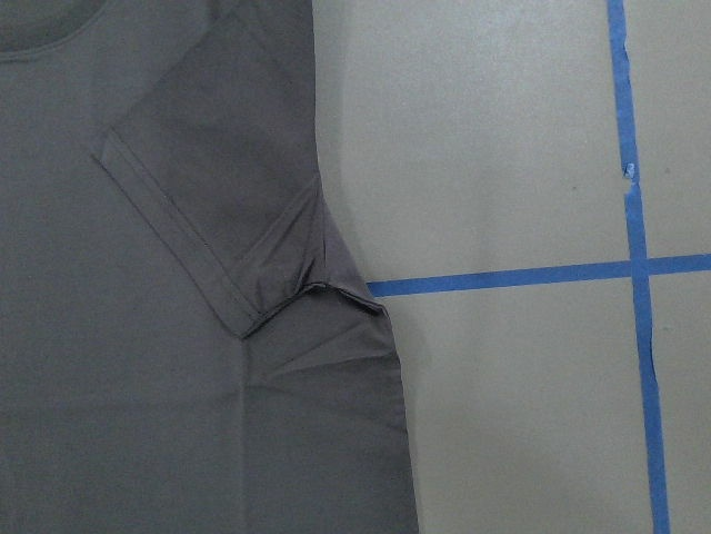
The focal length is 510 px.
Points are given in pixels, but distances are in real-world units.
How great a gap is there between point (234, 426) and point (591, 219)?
10.45 inches

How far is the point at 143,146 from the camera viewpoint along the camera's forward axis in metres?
0.355

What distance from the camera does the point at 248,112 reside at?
345 mm

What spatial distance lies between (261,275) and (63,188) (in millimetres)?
159

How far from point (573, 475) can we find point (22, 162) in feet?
1.405

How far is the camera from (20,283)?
36.7cm

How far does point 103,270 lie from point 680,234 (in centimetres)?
37.5

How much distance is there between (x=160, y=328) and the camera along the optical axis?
35.2 centimetres

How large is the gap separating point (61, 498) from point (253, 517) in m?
0.141

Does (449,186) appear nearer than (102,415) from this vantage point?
Yes

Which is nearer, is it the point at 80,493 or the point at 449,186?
the point at 449,186

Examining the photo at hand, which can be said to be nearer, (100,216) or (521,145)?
(521,145)

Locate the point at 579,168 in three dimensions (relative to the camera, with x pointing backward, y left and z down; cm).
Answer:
(-31.7, -13.7, -6.0)

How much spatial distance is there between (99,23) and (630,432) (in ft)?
1.459

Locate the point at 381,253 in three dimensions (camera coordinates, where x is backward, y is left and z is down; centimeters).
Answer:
(-33.4, -1.6, -0.8)

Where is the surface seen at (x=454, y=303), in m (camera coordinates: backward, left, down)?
(-0.327, -0.062, 0.024)

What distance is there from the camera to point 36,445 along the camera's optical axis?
0.364 m

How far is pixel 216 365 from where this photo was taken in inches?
13.64

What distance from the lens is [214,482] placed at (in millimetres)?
346

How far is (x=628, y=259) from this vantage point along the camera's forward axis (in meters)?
0.313

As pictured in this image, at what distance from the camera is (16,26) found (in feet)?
1.218
